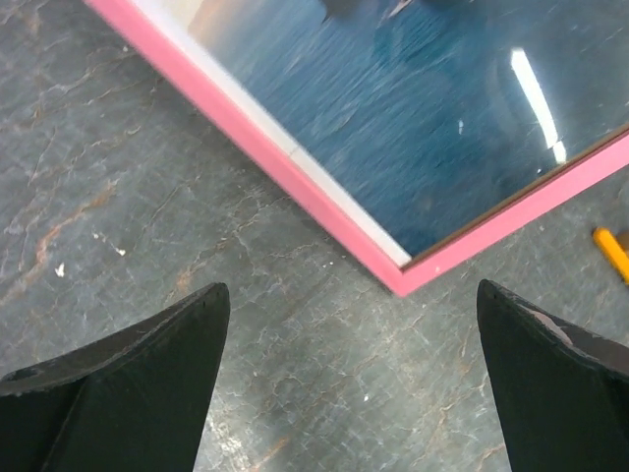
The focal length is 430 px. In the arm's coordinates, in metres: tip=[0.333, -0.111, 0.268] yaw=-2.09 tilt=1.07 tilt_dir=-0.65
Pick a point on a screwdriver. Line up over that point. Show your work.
Screwdriver: at (602, 236)
Going straight down, the gripper lands at: (289, 304)
Error right in the image ≈ 0.354 m
Error up in the image ≈ 0.077 m
Image right, in the arm's axes = (cos(yaw), sin(yaw)) = (cos(-2.09), sin(-2.09)) = (-0.496, -0.868)
Image up, in the arm's axes = (-sin(yaw), cos(yaw)) = (0.868, -0.496)
Move = error right × image right + error up × image up = 0.354 × (-0.496, -0.868) + 0.077 × (0.868, -0.496) = (-0.109, -0.345) m
Target = tip + move = (0.333, -0.111) + (-0.109, -0.345) = (0.224, -0.456) m
Distance to move = √((-0.109)² + (-0.345)²) = 0.362 m
Lined up before the move (within 0.02 m)? 0.362 ≥ 0.02, so no
